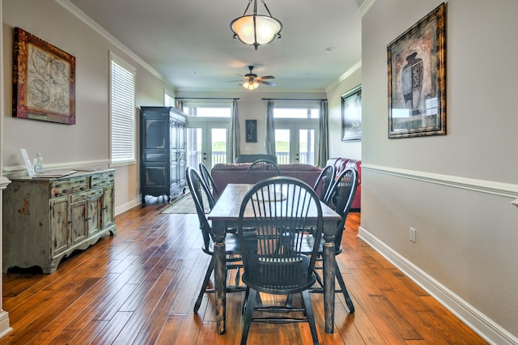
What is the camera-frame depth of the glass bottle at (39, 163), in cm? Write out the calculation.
Edges: (37, 152), (39, 172)
True size across the line of sight: about 21.5 cm
Size in the image = sqrt((39 - 37)^2 + (172 - 152)^2) = 20 px
Focal length: about 300 px
Distance = focal length * true size / size in the image = 300 * 21.5 / 20 = 322.5 cm
